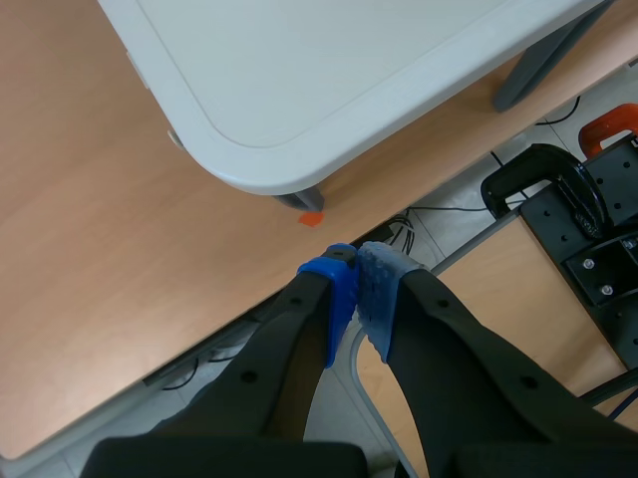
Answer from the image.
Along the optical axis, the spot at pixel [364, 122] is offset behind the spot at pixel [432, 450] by 5.1 inches.
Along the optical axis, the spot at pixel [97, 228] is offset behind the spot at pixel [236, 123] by 10.1 inches.
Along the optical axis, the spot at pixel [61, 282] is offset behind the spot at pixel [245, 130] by 10.2 inches.
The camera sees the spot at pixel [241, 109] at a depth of 8.7 inches.
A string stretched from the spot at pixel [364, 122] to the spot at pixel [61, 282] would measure 17.7 inches.
